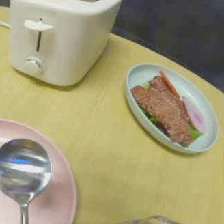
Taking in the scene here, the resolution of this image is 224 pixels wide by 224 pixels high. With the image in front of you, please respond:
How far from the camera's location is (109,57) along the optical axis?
47.7cm

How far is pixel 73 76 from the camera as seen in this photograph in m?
0.348

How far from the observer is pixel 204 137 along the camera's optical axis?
406 mm

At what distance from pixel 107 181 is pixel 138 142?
0.094 meters

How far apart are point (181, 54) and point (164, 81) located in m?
0.269

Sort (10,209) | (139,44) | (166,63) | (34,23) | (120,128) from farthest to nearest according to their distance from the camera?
1. (139,44)
2. (166,63)
3. (120,128)
4. (34,23)
5. (10,209)

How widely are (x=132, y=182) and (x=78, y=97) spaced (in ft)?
0.574

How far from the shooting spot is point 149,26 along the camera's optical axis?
60.5 centimetres

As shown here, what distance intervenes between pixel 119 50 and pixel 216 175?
14.00 inches

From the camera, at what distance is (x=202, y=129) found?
40.4 cm

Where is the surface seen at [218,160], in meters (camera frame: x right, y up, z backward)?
(0.218, -0.085, -0.403)

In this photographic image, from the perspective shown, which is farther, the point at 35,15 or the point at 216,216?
the point at 216,216

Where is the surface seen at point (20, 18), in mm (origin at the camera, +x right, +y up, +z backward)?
(-105, 156, -270)

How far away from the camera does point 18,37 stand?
0.978ft

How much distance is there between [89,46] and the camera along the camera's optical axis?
1.069ft

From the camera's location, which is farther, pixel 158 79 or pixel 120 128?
pixel 158 79

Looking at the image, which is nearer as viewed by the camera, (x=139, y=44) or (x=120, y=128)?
(x=120, y=128)

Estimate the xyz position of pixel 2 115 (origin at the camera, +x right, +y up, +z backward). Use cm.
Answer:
(-15.7, 0.0, -30.0)

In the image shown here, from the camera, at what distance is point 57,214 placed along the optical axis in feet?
0.730

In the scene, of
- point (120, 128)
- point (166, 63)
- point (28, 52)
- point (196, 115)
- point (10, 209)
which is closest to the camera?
point (10, 209)

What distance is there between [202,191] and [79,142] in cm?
23.1

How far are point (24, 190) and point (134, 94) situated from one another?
286mm

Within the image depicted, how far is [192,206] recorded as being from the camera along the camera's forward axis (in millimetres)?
320
